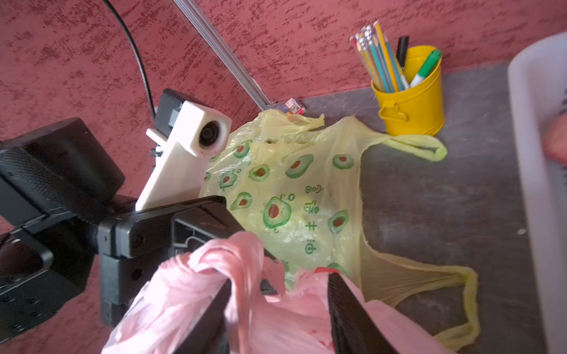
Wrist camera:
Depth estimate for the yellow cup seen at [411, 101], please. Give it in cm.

29.7 cm

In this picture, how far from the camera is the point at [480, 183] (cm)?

27.6 cm

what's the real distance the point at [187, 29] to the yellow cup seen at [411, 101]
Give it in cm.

63.9 cm

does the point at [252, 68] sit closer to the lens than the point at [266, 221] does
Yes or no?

no

